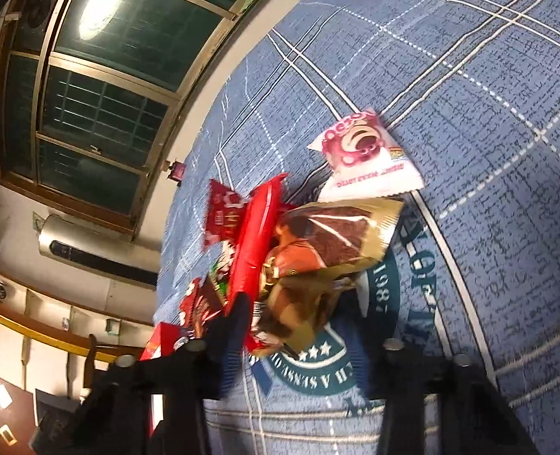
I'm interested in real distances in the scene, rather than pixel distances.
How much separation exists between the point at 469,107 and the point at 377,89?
0.235 ft

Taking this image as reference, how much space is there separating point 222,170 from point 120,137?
1.792m

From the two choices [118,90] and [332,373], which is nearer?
[332,373]

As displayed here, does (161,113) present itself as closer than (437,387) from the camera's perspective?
No

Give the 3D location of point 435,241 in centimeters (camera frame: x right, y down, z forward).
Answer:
(6.8, 0.6, 9.4)

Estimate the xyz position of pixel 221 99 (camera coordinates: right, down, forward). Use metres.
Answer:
(-0.126, -0.271, 0.464)

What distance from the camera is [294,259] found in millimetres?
111

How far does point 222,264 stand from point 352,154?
13.8 cm

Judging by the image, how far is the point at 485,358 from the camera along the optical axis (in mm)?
58

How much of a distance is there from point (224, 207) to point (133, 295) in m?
2.297

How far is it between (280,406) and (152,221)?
2124 mm

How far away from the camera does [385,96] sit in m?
0.137

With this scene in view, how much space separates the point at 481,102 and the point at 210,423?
350mm

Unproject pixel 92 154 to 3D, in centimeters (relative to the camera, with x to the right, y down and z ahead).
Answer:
(-143.0, -56.3, 141.1)

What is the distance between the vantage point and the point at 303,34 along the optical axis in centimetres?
22.1

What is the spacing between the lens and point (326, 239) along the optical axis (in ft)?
0.346

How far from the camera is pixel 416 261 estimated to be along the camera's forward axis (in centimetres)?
9.8

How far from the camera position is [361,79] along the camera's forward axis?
6.19 inches

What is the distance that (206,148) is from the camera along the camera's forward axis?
1.376 ft

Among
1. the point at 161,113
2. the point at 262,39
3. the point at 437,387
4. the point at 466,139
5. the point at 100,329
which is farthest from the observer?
the point at 100,329

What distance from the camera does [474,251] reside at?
7.6 centimetres

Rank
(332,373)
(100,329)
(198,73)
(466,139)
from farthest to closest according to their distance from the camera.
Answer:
(100,329), (198,73), (332,373), (466,139)

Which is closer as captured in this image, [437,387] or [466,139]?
[437,387]
